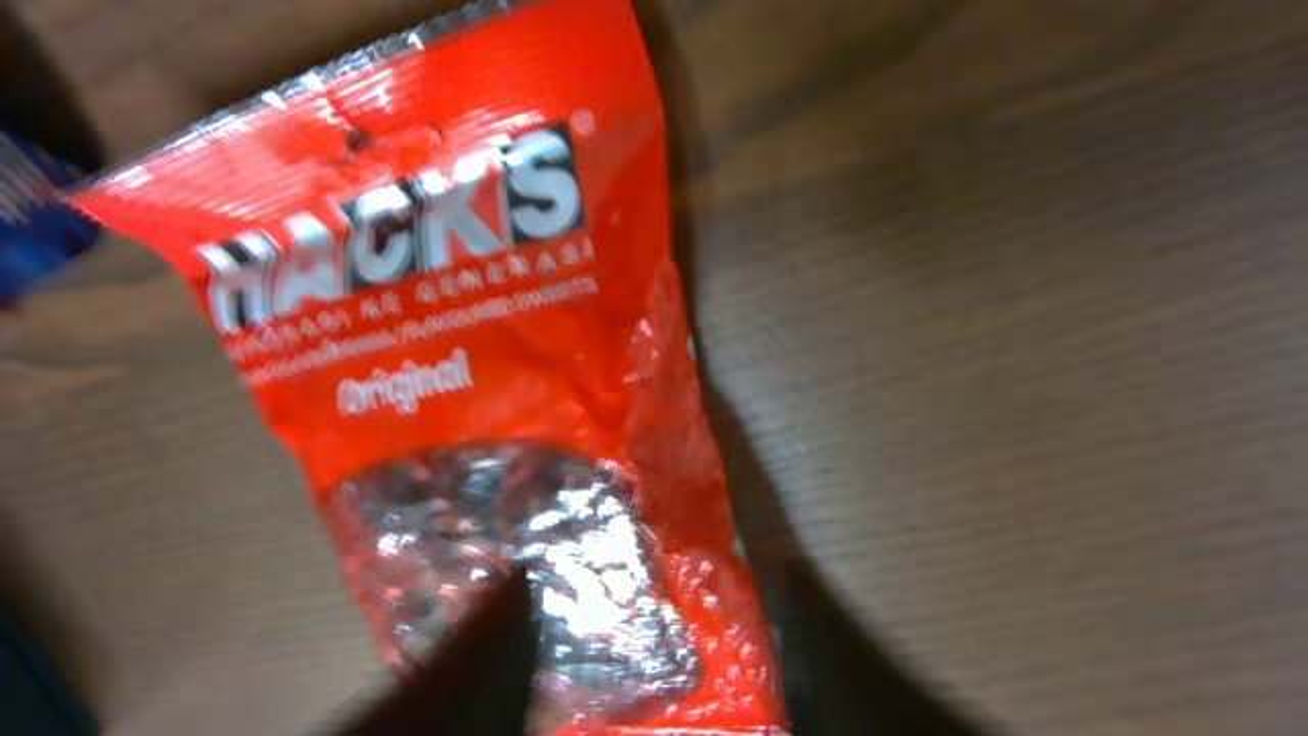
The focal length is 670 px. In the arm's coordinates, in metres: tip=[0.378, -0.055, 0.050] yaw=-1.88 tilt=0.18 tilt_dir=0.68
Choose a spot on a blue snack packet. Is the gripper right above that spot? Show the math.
Blue snack packet: at (48, 234)
Spot straight below the gripper: (677, 482)
Offset right in the image ~ -0.145 m
Offset up in the image ~ 0.043 m
Image right, in the arm's axes = (cos(yaw), sin(yaw)) = (cos(-1.88), sin(-1.88)) = (-0.304, -0.953)
Image up, in the arm's axes = (-sin(yaw), cos(yaw)) = (0.953, -0.304)
Move = offset right * image right + offset up * image up = -0.145 * (-0.304, -0.953) + 0.043 * (0.953, -0.304) = (0.085, 0.125) m
Goal = tip + move = (0.378, -0.055) + (0.085, 0.125) = (0.463, 0.070) m
Length of the move = sqrt(0.085**2 + 0.125**2) = 0.151 m
Lined up (within 0.02 m)? 0.151 >= 0.02, so no
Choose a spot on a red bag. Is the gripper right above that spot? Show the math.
Red bag: at (405, 215)
Spot straight below the gripper: (677, 482)
Offset right in the image ~ -0.057 m
Offset up in the image ~ 0.049 m
Image right, in the arm's axes = (cos(yaw), sin(yaw)) = (cos(-1.88), sin(-1.88)) = (-0.304, -0.953)
Image up, in the arm's axes = (-sin(yaw), cos(yaw)) = (0.953, -0.304)
Move = offset right * image right + offset up * image up = -0.057 * (-0.304, -0.953) + 0.049 * (0.953, -0.304) = (0.064, 0.039) m
Goal = tip + move = (0.378, -0.055) + (0.064, 0.039) = (0.442, -0.016) m
Length of the move = sqrt(0.064**2 + 0.039**2) = 0.075 m
Lined up (within 0.02 m)? 0.075 >= 0.02, so no
